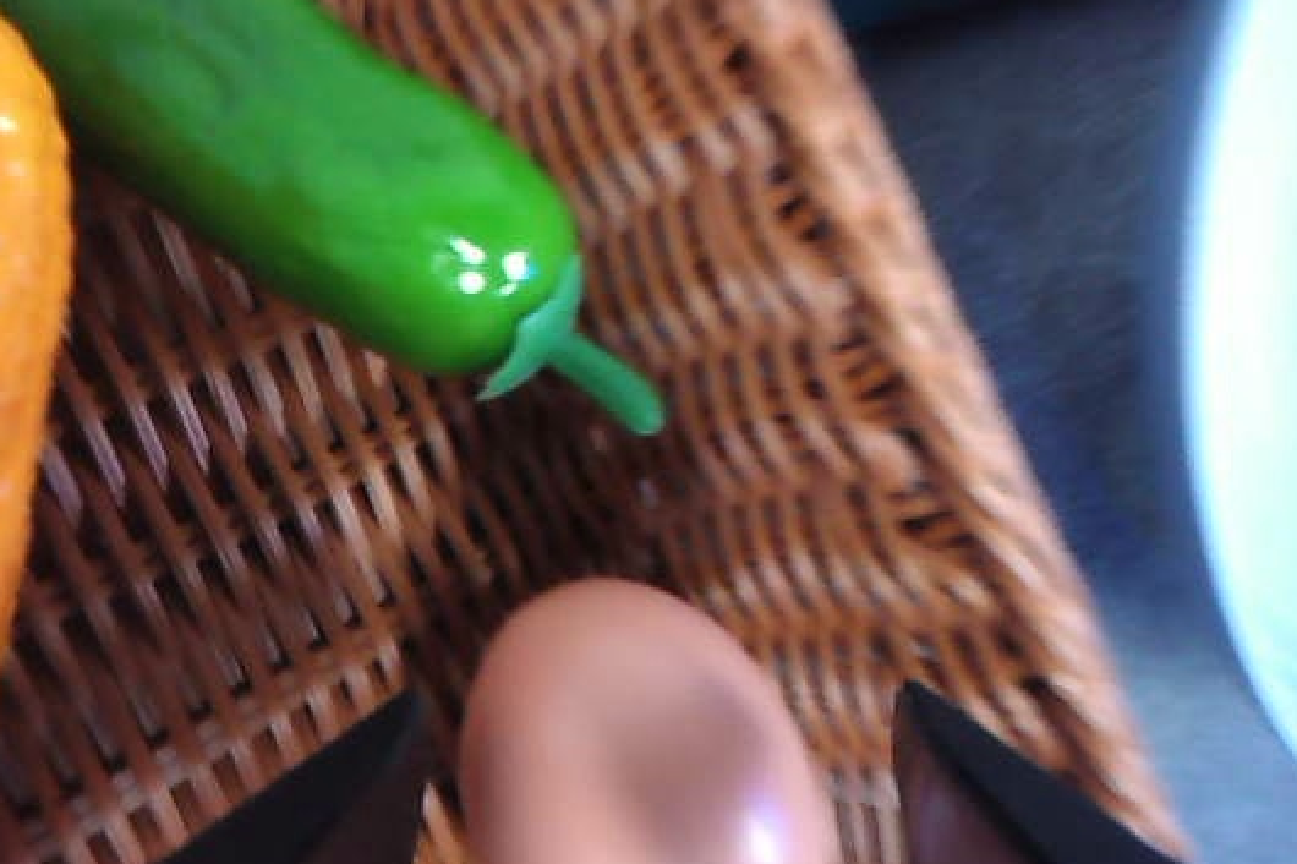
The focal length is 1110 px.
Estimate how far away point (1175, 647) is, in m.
0.245
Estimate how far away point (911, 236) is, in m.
0.138
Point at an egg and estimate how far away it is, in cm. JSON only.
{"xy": [642, 799], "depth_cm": 13.0}
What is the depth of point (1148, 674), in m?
0.240
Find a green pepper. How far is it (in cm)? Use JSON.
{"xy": [365, 194], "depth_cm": 12.6}
